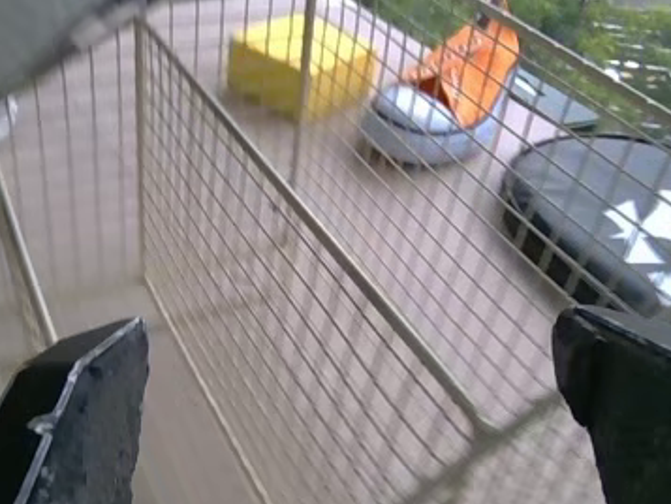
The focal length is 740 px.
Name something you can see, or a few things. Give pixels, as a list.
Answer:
- yellow block [290,63]

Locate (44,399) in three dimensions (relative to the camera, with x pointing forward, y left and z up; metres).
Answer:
(0.071, 0.029, -0.015)

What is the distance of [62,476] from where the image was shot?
68 mm

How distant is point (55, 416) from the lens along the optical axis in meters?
0.068

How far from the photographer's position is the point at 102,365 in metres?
0.082

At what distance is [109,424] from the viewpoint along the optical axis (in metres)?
0.084

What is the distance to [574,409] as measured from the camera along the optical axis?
101mm

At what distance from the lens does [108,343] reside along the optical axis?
87mm

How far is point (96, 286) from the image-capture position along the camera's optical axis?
40.3 cm

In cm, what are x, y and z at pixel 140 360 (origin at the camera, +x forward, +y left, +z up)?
(10.1, 2.8, -1.5)

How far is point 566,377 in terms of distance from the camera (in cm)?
10.3
